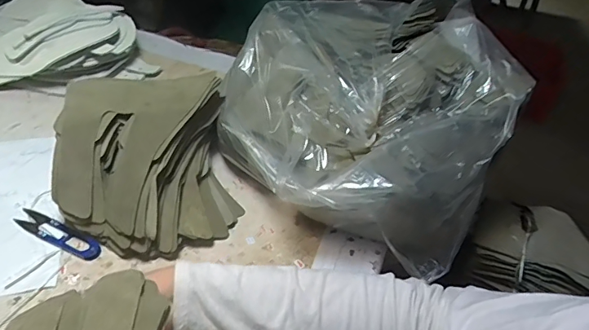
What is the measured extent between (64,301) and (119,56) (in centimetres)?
36.0

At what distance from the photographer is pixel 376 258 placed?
0.469m

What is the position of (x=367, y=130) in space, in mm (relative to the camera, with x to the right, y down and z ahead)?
(71, -34, 444)

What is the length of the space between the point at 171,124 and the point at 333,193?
17.8 centimetres

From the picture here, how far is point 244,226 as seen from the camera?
48.5 cm

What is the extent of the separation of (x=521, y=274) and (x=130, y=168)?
46.1 cm

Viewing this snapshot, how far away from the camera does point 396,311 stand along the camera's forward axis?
0.375m

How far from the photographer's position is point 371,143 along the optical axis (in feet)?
1.463

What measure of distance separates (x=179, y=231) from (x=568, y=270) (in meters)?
0.435

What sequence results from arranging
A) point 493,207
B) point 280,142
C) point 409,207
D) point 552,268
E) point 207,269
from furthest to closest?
point 493,207
point 552,268
point 280,142
point 409,207
point 207,269

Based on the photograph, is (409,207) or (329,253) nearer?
(409,207)

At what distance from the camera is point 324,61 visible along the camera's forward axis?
0.487 m

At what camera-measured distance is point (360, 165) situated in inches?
16.67

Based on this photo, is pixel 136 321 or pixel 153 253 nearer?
pixel 136 321

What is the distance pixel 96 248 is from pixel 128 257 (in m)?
0.033

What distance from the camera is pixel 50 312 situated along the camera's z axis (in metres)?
0.338

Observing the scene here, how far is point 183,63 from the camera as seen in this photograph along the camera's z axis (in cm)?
68.1

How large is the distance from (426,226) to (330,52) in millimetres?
208

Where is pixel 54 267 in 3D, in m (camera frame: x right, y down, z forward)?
(-0.232, 0.099, 0.435)

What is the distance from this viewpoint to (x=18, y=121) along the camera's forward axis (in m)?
0.566

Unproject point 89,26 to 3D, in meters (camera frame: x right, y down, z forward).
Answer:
(-0.272, -0.184, 0.598)

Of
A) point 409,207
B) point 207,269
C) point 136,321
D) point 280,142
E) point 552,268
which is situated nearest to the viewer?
point 136,321

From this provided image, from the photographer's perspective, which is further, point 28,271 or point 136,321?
point 28,271
